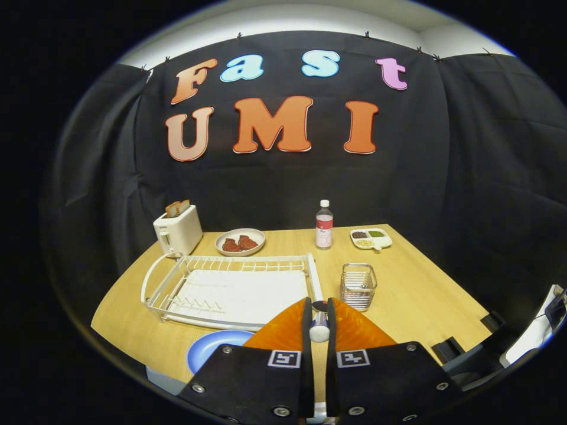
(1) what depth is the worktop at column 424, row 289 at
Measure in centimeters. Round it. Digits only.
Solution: 36
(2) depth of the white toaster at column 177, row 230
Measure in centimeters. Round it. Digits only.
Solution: 60
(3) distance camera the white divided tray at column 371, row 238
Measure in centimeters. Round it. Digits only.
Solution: 67
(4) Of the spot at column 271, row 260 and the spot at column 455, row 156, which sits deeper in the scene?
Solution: spot at column 455, row 156
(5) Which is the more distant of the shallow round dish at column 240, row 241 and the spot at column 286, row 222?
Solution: spot at column 286, row 222
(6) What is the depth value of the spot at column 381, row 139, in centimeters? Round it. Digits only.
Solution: 76
